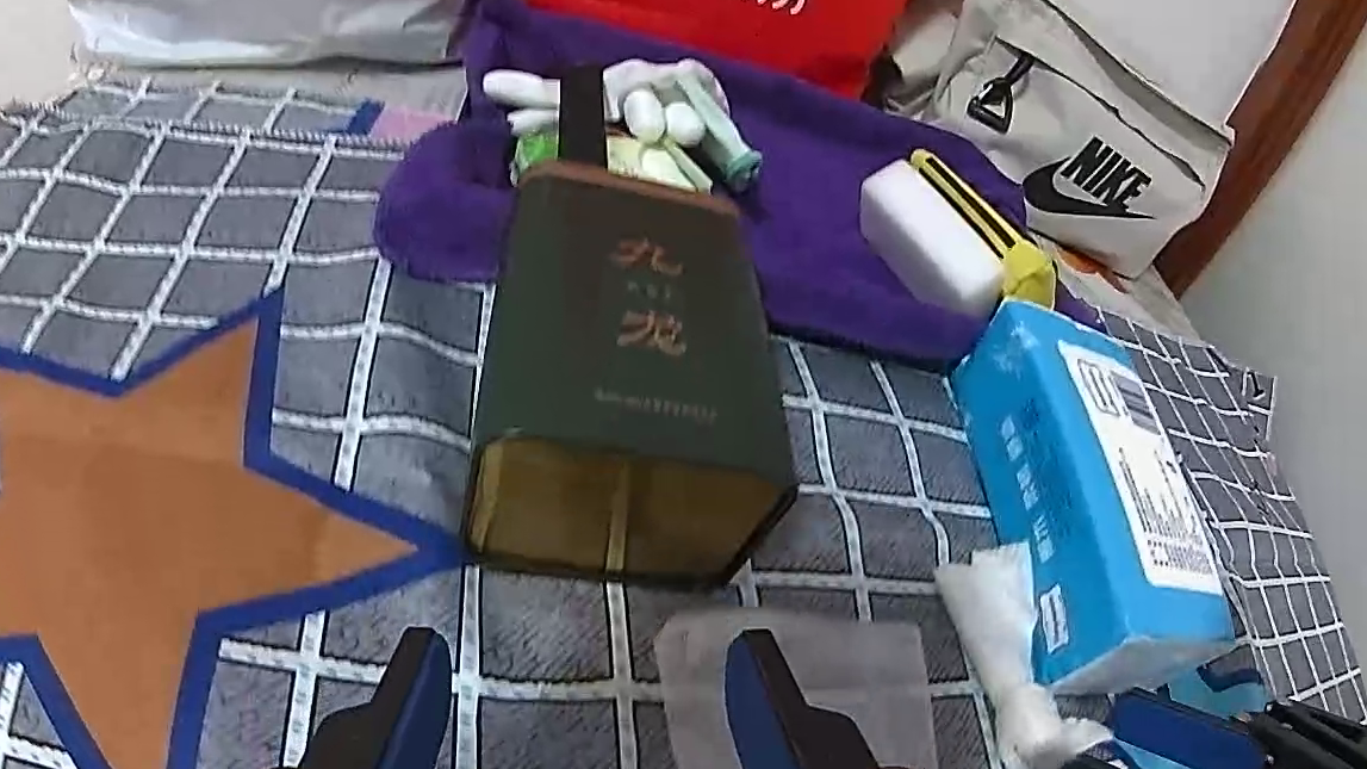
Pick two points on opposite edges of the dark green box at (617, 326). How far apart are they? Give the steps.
True size ≈ 7.7 cm
Edges: (492, 312), (771, 345)
Apparent size = sqrt((771 - 492)^2 + (345 - 312)^2) = 281 px
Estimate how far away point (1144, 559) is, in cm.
20.0
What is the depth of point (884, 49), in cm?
41.4
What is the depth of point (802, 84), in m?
0.401
